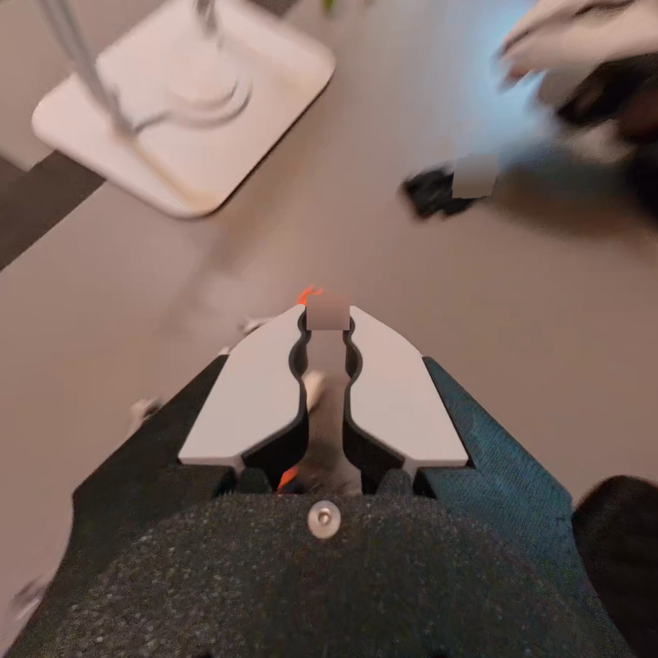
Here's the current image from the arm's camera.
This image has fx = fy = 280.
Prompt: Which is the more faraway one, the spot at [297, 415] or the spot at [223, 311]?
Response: the spot at [223, 311]

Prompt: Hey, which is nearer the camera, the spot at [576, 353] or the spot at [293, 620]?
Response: the spot at [293, 620]

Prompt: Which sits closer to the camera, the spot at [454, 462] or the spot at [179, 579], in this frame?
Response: the spot at [179, 579]

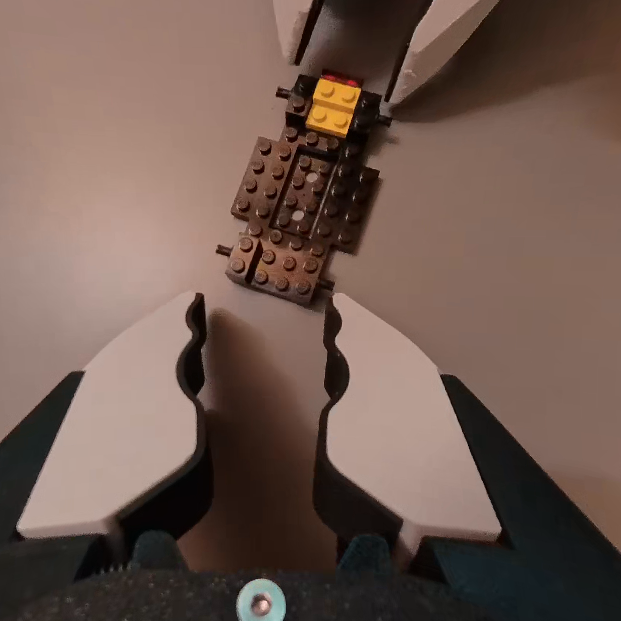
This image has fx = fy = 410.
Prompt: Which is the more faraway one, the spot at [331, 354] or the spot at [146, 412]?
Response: the spot at [331, 354]

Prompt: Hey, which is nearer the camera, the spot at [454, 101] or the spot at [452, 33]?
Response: the spot at [452, 33]

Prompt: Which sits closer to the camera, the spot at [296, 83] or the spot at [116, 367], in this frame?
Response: the spot at [116, 367]

